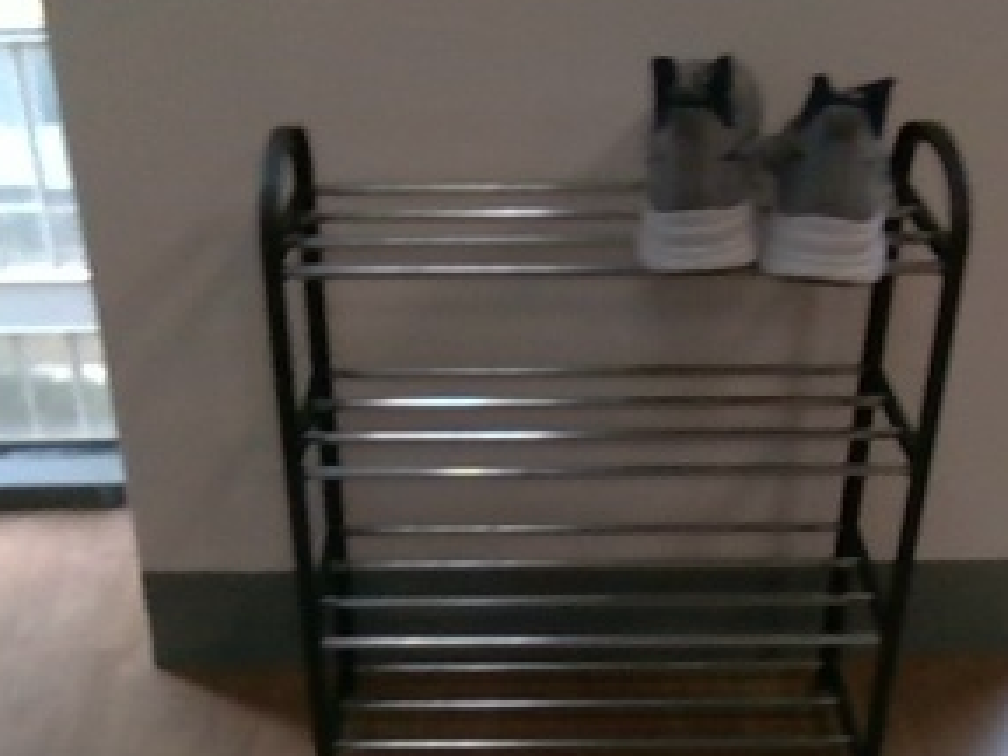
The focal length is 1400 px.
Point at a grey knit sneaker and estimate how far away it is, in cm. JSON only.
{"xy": [827, 159], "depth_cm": 99.0}
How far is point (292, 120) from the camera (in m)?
1.112
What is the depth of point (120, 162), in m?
1.128
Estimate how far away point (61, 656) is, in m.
1.391
